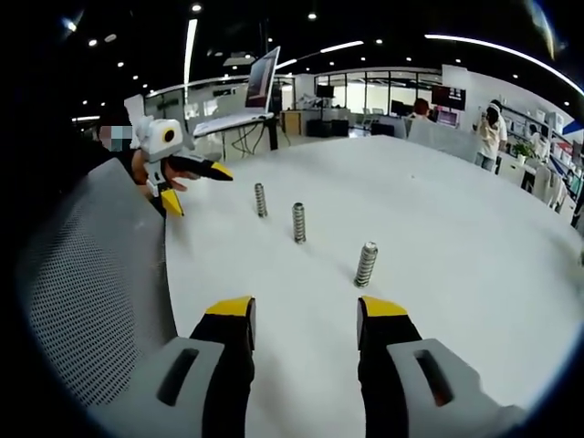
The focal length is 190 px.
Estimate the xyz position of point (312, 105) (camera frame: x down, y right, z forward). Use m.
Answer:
(-3.262, 0.376, 5.026)

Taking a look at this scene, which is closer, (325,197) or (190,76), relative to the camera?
(325,197)

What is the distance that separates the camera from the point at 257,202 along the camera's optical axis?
316 millimetres

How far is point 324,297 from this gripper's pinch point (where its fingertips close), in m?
0.075

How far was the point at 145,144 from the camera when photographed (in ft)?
0.760

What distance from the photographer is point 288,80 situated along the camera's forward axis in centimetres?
493.7

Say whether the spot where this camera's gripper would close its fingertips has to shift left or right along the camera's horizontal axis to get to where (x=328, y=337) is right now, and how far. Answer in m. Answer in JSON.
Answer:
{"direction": "right", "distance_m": 0.023}

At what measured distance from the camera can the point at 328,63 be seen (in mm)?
4541

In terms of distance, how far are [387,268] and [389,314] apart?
0.523 ft

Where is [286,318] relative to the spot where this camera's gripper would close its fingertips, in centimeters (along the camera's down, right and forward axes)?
(3.9, -1.7, 4.6)

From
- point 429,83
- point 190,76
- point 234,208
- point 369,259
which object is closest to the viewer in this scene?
point 369,259

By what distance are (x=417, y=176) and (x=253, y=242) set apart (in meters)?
0.493

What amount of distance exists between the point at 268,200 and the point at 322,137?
5.345 m

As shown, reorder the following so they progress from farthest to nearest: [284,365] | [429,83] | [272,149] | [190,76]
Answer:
[190,76]
[429,83]
[272,149]
[284,365]

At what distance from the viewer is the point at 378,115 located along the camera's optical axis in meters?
4.662

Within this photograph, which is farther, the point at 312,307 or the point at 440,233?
the point at 440,233

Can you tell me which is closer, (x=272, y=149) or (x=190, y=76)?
(x=272, y=149)

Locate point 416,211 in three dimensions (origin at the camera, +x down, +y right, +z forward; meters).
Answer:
(-0.010, 0.228, 0.330)

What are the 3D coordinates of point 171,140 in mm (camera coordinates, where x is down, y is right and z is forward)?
(-132, -222, 262)

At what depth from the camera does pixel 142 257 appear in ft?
0.748

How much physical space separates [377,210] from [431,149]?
91.3cm

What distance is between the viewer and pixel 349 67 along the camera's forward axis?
4.385m

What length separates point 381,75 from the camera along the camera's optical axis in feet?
13.171

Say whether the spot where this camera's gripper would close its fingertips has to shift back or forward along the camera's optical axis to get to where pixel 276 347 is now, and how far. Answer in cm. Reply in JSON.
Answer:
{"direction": "forward", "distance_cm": 2.0}

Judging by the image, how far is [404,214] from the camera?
1.054ft

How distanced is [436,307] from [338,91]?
6.262m

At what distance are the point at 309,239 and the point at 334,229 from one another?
0.044 m
